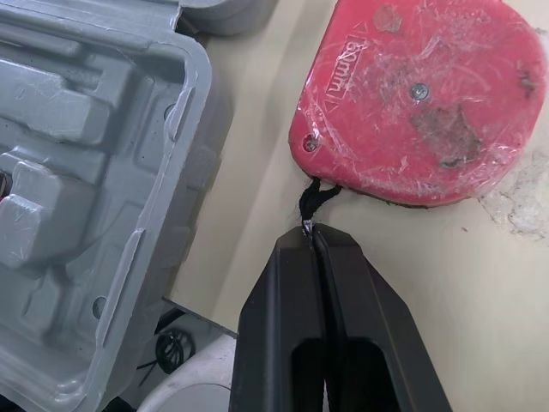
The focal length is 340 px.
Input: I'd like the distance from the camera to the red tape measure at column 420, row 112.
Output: Around 8.4 centimetres
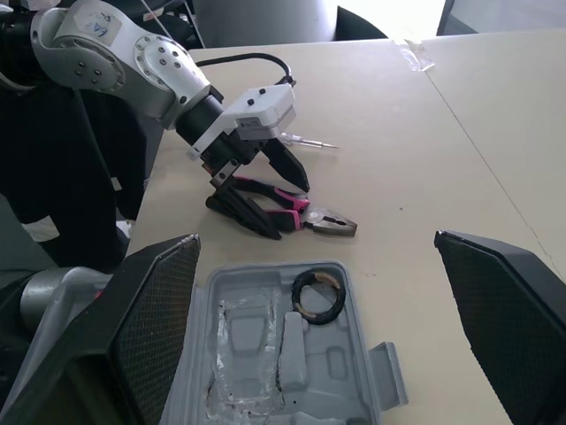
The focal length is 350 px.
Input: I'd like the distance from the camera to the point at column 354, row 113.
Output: Around 48.8 centimetres
